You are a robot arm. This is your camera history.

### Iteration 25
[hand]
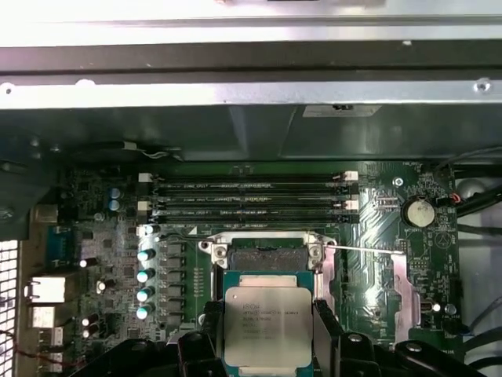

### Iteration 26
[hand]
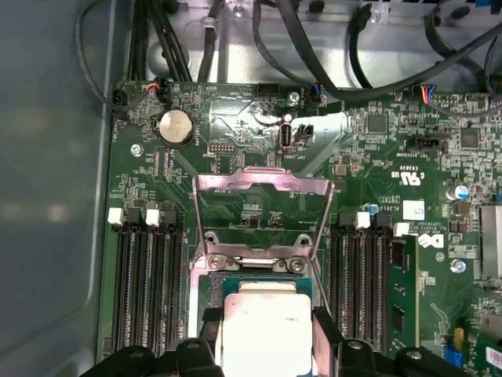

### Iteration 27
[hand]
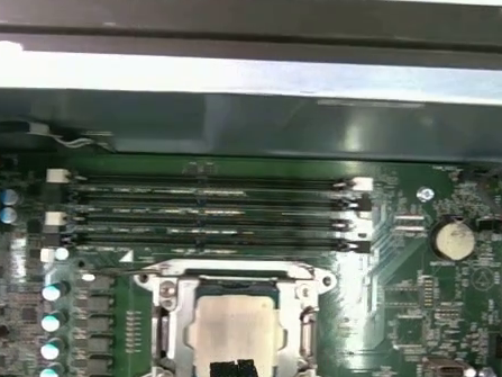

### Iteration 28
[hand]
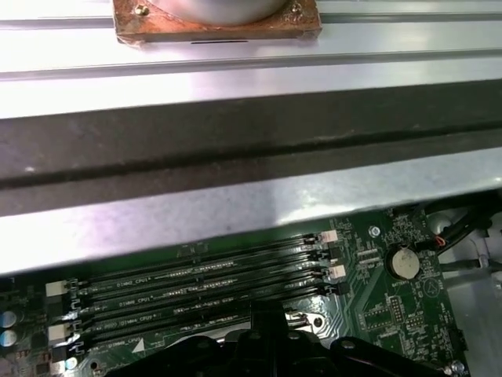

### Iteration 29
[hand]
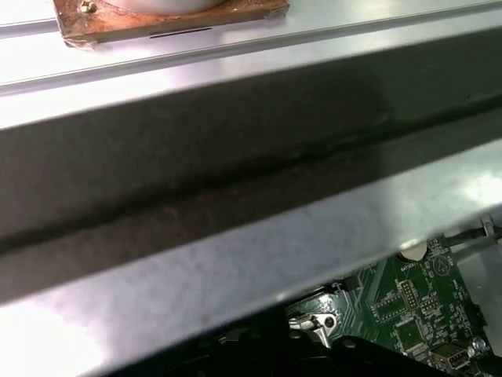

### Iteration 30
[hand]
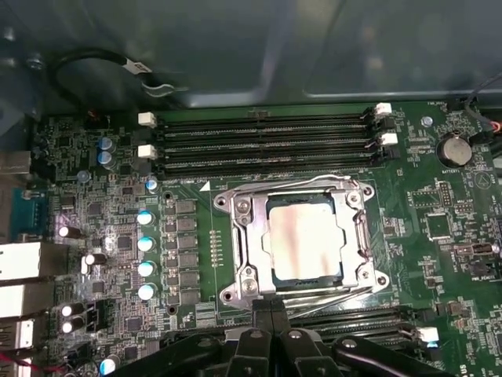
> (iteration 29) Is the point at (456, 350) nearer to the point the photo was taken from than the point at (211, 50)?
Yes
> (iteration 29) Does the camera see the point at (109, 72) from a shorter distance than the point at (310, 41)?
Yes
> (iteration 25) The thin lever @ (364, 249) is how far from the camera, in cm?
The thin lever @ (364, 249) sits about 23.1 cm away.
